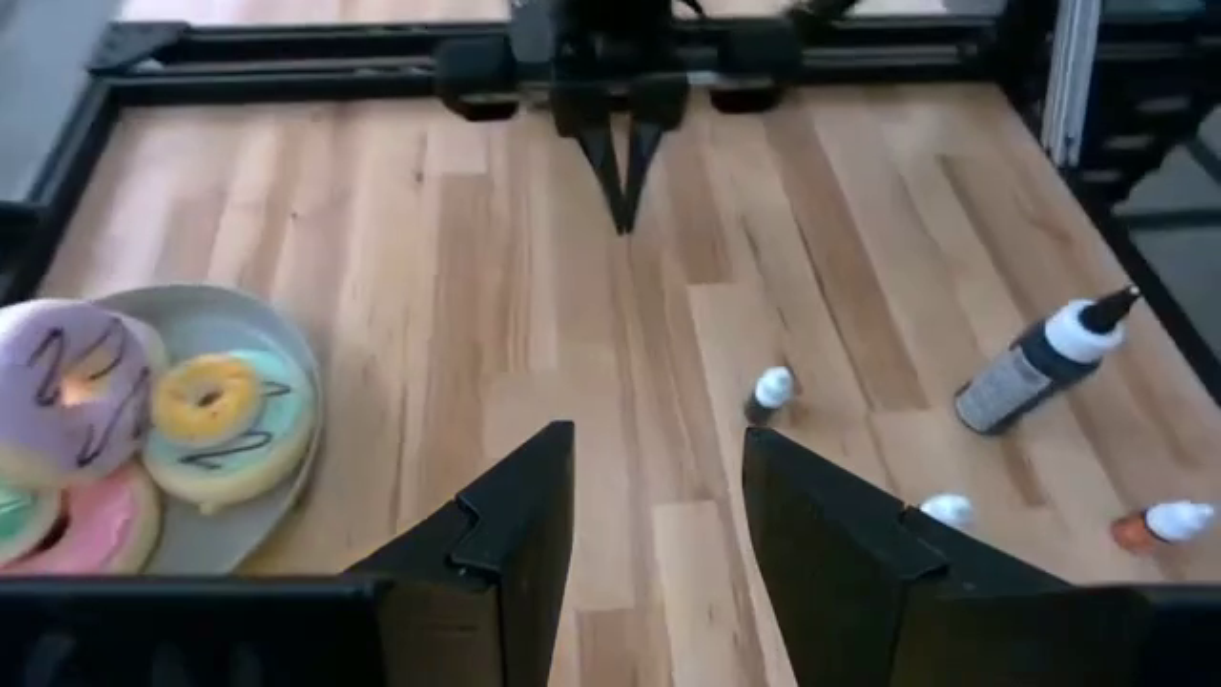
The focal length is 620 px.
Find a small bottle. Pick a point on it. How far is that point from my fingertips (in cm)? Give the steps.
Where the fingertips would meet: at (672, 457), depth: about 11.0 cm
Small bottle: at (1054, 355), depth: about 29.9 cm
Ahead = object depth - fingertip depth = 29.9 - 11.0 = 18.9 cm
Right of the fingertips: about 20.4 cm
Down from the fingertips: about -1.6 cm
Straight-line distance = sqrt(ahead^2 + right^2 + down^2) = sqrt(18.9^2 + 20.4^2 + (-1.6)^2) = 27.9 cm
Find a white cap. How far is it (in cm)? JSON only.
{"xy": [1179, 518], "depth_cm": 29.9}
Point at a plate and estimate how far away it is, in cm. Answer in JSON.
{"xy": [210, 321], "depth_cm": 36.4}
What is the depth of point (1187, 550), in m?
0.330
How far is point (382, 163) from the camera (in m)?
0.457
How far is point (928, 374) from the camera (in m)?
0.382
